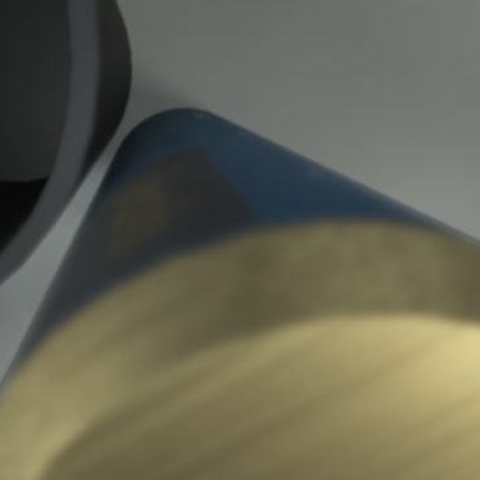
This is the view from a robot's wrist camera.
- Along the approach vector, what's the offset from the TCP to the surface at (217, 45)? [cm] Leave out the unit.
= 4.4
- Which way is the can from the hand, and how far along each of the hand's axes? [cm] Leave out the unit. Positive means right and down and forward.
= +0.9, -8.4, -8.7
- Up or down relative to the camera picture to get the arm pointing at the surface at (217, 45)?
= up
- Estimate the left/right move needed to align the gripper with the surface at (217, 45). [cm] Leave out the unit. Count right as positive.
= +1.5
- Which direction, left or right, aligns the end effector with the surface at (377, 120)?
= right
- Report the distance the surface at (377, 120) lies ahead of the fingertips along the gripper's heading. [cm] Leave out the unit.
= 5.2
